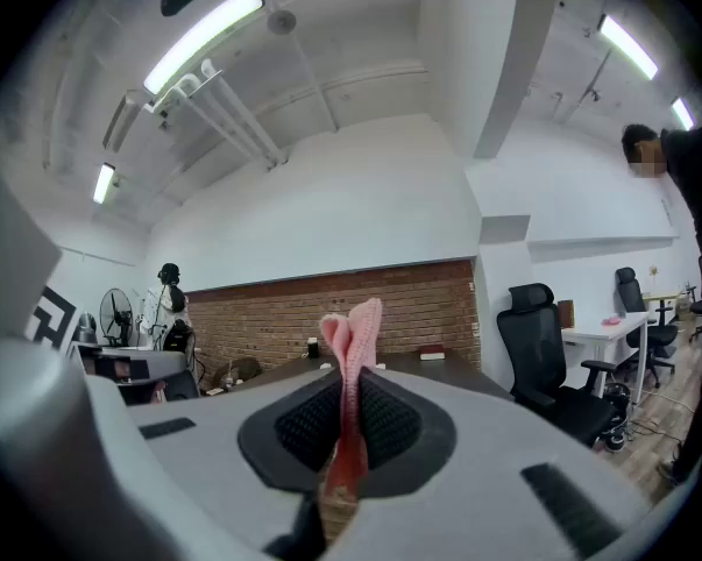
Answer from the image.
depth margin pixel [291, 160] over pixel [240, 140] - 0.37m
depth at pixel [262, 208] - 1.65m
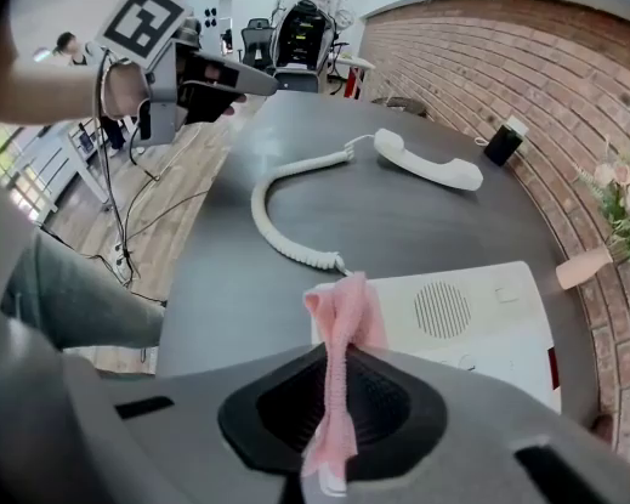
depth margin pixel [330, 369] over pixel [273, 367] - 0.02m
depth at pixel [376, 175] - 0.25m
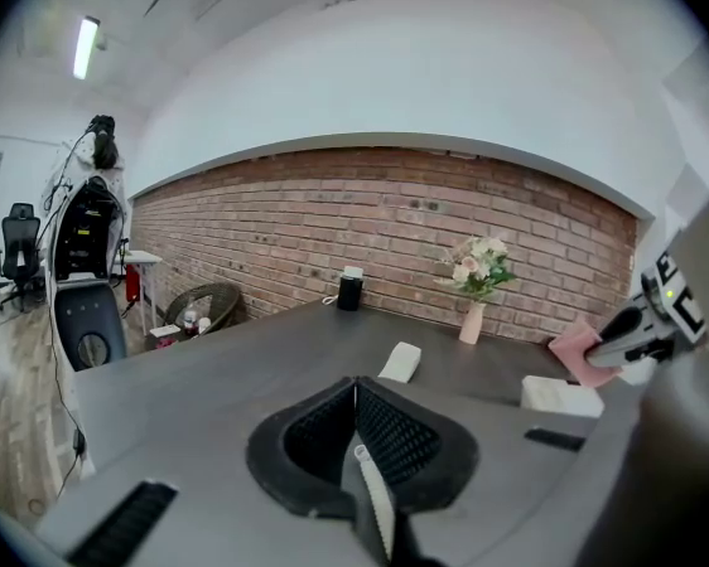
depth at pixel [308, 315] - 0.56m
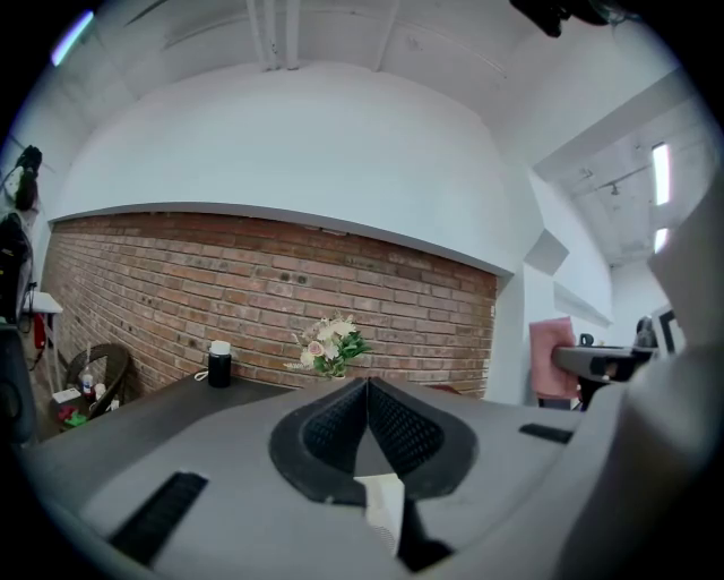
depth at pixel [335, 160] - 0.61m
